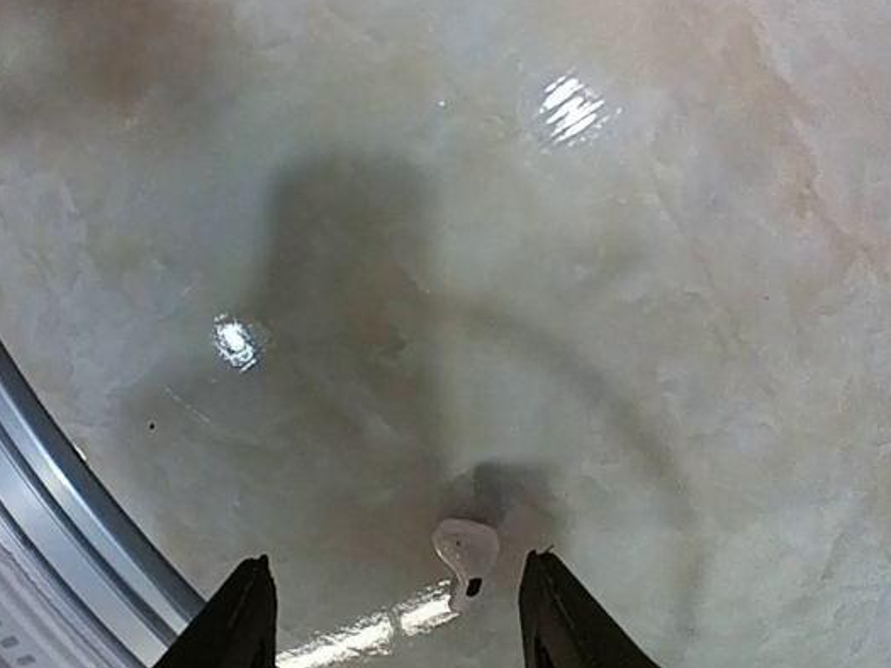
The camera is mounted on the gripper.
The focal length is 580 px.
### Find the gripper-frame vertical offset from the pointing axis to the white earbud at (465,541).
Down by 31 mm.

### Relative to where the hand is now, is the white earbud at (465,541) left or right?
Right.

